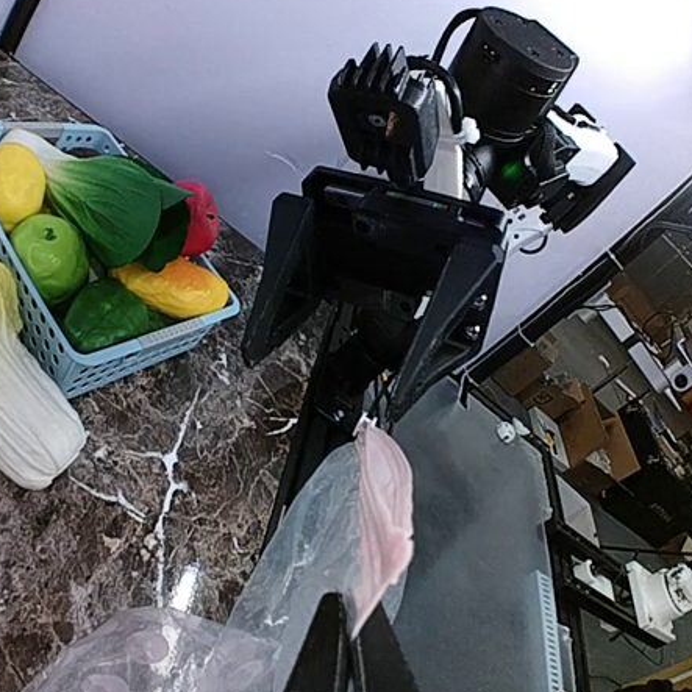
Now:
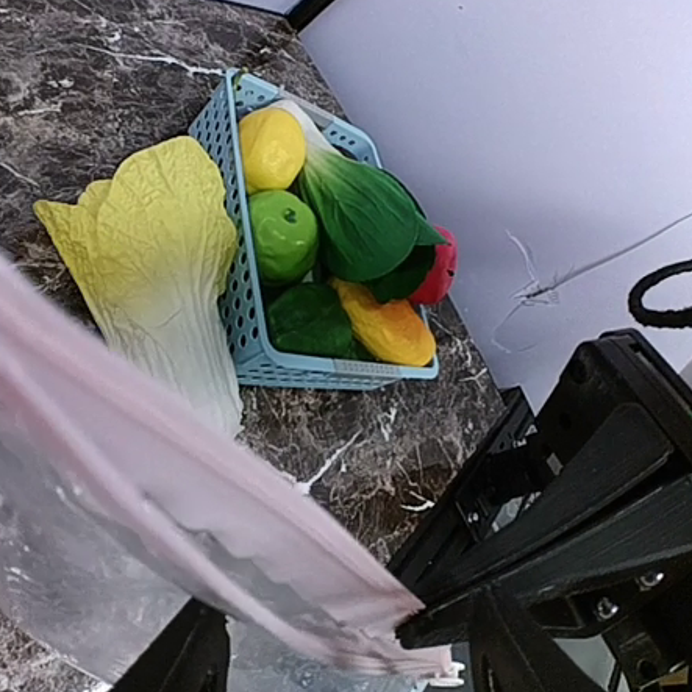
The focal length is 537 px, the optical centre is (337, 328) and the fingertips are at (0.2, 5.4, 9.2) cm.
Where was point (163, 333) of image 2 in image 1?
out of view
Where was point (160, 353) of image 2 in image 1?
out of view
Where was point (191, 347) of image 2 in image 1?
[11, 387]
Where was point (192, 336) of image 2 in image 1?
[8, 377]
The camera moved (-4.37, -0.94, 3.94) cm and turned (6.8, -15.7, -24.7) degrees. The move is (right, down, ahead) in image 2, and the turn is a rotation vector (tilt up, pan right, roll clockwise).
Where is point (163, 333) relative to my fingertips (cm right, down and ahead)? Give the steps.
In image 1: out of view, so can't triangulate
Estimated depth ≈ 31.8 cm
Right of the camera ≈ -10.7 cm
Down from the camera ≈ 0.3 cm
Offset = (right, down, depth) - fingertips = (-10.7, 0.3, 31.8) - (0.2, 5.4, 9.2) = (-10.9, -5.1, 22.6) cm
Is that point where the fingertips would close? no
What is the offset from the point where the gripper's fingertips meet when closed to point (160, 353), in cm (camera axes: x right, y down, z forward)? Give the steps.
In image 1: out of view, so can't triangulate
Estimated depth ≈ 31.6 cm
Right of the camera ≈ -10.9 cm
Down from the camera ≈ 1.5 cm
Offset = (right, down, depth) - fingertips = (-10.9, 1.5, 31.6) - (0.2, 5.4, 9.2) = (-11.1, -3.9, 22.4) cm
Is that point where the fingertips would close? no
